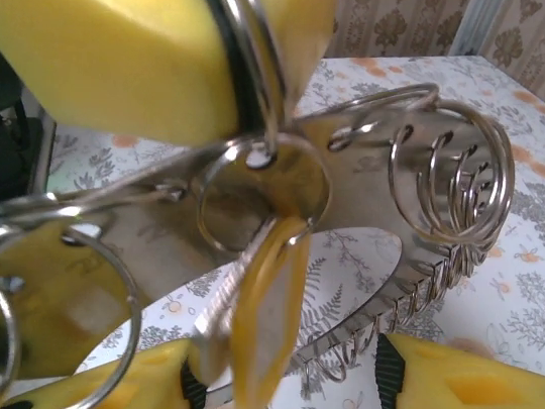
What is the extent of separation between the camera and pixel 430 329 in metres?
0.306

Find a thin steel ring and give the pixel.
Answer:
(255,75)

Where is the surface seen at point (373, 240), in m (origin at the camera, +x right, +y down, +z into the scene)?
(0.096, 0.034, 0.368)

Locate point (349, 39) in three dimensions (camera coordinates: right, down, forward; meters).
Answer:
(0.143, -0.304, 0.721)

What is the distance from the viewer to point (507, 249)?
37.5 cm

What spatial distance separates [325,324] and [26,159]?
0.324m

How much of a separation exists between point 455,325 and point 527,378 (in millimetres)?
275

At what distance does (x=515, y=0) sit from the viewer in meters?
0.686

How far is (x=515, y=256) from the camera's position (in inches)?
14.59

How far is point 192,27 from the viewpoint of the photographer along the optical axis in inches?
1.44

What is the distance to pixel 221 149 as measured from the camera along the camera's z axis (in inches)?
1.90

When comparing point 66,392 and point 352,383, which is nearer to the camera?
point 66,392

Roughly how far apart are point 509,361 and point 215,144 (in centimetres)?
33.4

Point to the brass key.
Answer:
(269, 307)

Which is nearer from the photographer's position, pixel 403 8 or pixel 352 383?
pixel 352 383

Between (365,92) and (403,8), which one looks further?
(403,8)

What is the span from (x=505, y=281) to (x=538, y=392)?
33.4 centimetres

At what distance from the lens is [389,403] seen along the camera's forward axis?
0.090 meters

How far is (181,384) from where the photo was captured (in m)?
0.079
